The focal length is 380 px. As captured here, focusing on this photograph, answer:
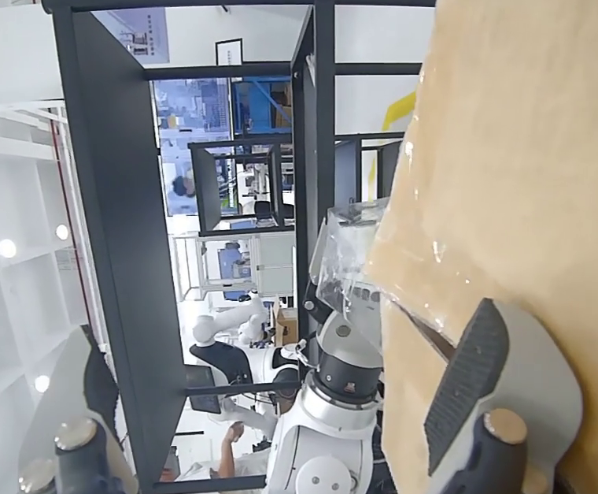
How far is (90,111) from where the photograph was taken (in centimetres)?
53.1

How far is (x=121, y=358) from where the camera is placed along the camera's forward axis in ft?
1.854

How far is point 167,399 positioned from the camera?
730 millimetres

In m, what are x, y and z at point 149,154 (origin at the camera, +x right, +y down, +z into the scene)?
(-0.303, -0.177, 0.768)

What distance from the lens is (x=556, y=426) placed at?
71mm

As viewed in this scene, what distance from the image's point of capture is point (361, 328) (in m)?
0.312

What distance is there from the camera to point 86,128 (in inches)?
20.42

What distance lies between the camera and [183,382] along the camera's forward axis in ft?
2.816

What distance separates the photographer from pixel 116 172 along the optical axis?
0.600 m

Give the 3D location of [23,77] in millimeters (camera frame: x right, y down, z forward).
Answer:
(-2282, -1389, 3141)

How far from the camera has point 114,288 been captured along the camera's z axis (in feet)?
1.811
